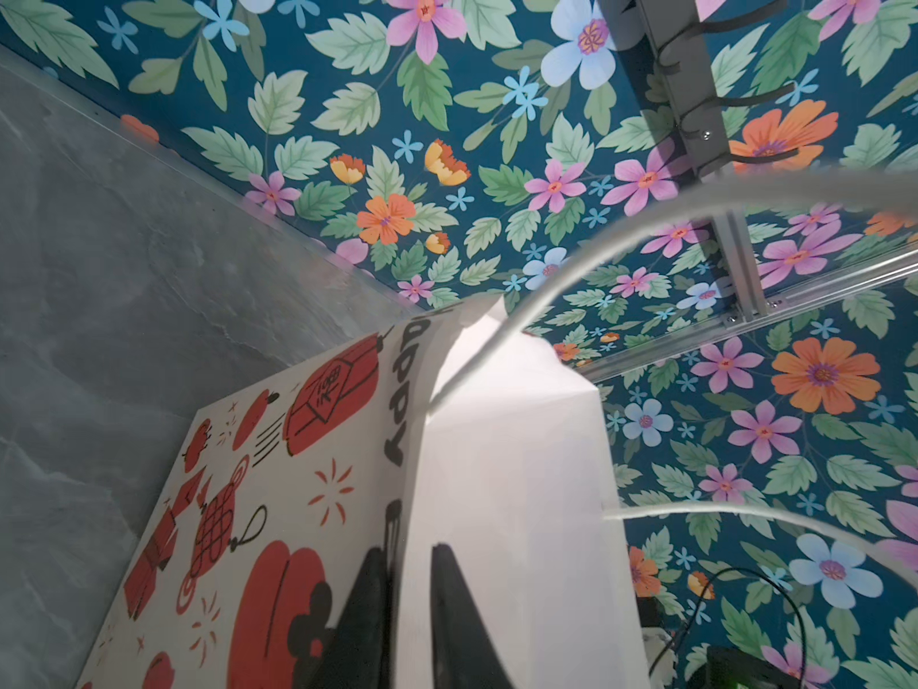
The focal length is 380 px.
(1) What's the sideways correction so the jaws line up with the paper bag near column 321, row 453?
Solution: 3.0cm to the left
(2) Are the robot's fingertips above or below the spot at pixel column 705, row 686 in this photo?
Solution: above
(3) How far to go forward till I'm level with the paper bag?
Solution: 4.2cm
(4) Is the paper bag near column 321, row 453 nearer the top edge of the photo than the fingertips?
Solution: yes
